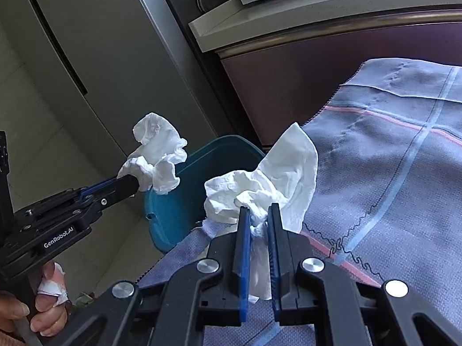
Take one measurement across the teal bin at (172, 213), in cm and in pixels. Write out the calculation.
Actual size ≈ 20.3 cm
Opposite edges: (149, 230), (246, 139)
Size in the image = sqrt((246 - 149)^2 + (230 - 139)^2) = 133 px
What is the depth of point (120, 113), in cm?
83.6
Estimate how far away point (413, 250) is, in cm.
15.2
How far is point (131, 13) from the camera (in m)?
0.531
